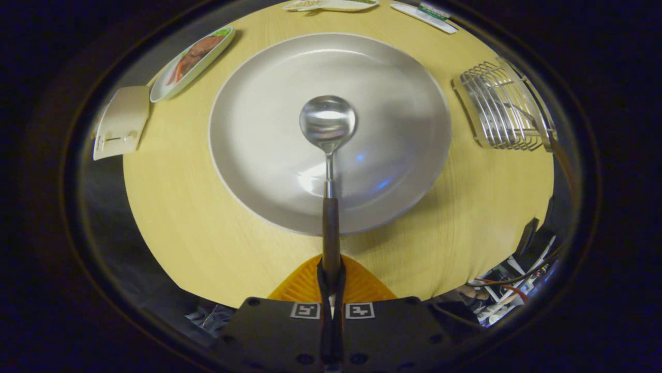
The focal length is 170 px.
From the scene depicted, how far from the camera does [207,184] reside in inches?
6.02

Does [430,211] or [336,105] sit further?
[430,211]

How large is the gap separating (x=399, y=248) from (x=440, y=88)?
0.571ft

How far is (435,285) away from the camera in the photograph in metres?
0.160

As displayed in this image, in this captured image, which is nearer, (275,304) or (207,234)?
(275,304)

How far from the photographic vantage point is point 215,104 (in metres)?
0.103

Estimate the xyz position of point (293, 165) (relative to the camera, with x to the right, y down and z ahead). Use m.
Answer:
(-0.035, -0.027, 0.138)

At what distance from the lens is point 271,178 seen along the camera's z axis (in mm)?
138

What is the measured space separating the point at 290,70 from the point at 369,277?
20.7 centimetres

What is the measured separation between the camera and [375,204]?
131 mm

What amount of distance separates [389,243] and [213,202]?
7.74 inches

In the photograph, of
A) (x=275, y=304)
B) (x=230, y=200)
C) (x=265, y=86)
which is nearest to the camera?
(x=275, y=304)

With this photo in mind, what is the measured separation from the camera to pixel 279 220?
4.80 inches

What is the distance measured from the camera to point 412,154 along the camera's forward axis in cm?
12.2

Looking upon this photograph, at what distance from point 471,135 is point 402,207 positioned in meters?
0.129

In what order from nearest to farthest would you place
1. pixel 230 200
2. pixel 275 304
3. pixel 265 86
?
1. pixel 275 304
2. pixel 265 86
3. pixel 230 200

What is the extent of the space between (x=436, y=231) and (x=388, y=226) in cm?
5.5

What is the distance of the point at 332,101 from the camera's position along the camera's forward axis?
0.119 m

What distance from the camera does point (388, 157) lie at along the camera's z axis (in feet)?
0.423

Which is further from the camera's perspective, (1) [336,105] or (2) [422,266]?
(2) [422,266]

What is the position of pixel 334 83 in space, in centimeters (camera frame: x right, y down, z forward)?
(0.0, -11.1, 11.9)

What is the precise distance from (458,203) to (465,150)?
0.212 ft

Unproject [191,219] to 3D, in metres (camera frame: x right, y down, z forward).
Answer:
(-0.191, 0.040, 0.164)
